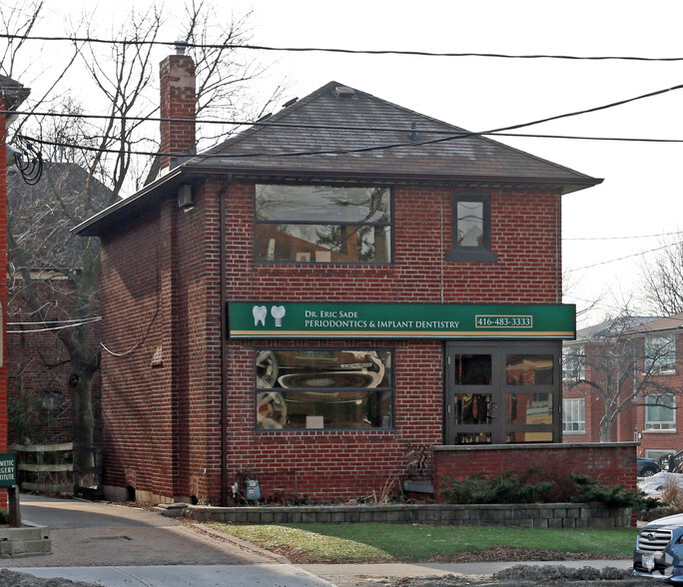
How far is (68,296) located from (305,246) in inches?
562

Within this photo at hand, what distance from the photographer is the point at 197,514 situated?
19406mm

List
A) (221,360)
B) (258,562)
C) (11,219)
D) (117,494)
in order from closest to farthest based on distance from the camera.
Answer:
(258,562), (221,360), (117,494), (11,219)

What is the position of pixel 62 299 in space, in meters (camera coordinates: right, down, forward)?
(-7.93, 0.18, 33.44)

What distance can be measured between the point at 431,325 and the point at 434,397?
1.30 metres

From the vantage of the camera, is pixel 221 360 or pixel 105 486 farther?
pixel 105 486

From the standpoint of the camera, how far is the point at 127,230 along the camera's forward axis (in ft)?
83.1

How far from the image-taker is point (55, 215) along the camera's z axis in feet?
116

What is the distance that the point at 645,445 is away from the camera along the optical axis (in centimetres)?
6419

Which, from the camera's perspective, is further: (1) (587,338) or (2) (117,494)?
(1) (587,338)

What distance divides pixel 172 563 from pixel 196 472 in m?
6.15

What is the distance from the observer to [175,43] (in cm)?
1825

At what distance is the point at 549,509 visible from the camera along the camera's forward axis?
1970 centimetres

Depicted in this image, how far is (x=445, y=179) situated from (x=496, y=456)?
16.5 ft

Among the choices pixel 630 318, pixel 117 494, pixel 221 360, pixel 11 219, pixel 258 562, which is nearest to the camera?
pixel 258 562

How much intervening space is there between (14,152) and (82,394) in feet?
46.9

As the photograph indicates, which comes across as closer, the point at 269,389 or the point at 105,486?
the point at 269,389

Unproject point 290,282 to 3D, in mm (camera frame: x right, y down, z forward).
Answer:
(-915, -204, 20938)

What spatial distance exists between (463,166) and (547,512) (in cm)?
646

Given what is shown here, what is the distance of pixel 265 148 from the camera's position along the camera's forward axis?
832 inches

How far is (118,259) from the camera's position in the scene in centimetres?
2603

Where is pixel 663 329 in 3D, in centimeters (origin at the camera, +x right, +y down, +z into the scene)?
(1635, 185, 5975)

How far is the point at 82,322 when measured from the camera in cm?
3084
